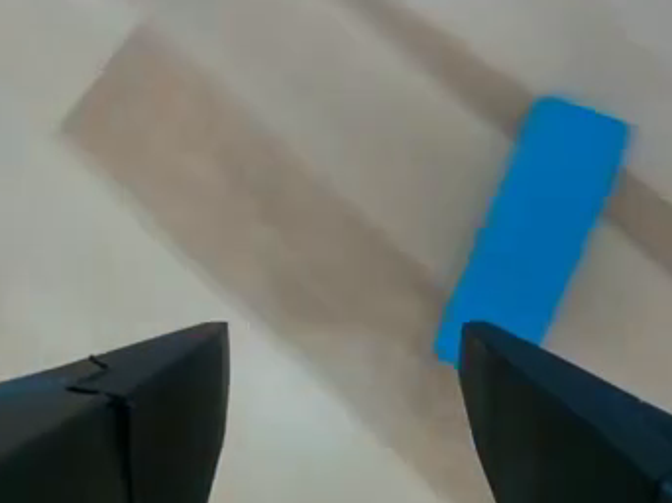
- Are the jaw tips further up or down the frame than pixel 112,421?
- up
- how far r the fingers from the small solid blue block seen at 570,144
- 3.7 inches
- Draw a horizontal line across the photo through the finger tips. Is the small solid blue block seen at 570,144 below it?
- no
